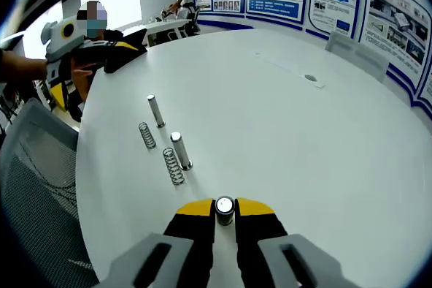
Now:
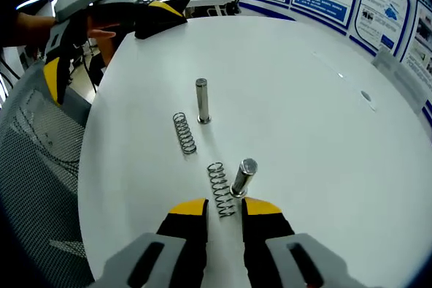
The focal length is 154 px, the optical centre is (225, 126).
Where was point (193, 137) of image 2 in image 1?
[154, 139]
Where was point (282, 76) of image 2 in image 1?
[223, 81]
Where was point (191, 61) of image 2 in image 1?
[151, 85]
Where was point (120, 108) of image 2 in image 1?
[103, 129]
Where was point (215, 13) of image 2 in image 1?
[175, 36]
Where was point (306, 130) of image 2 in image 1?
[242, 116]
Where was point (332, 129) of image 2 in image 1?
[267, 110]
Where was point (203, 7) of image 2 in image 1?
[164, 32]
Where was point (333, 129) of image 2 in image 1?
[269, 110]
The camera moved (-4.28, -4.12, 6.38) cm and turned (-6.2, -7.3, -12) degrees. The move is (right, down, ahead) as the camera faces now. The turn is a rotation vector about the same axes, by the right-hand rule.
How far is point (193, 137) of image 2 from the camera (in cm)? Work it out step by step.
In image 1: (154, 139)
Lens distortion: too large to triangulate
Estimated depth ≈ 17.4 cm
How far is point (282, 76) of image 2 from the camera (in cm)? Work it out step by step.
In image 1: (223, 81)
Lens distortion: too large to triangulate
Estimated depth ≈ 26.8 cm
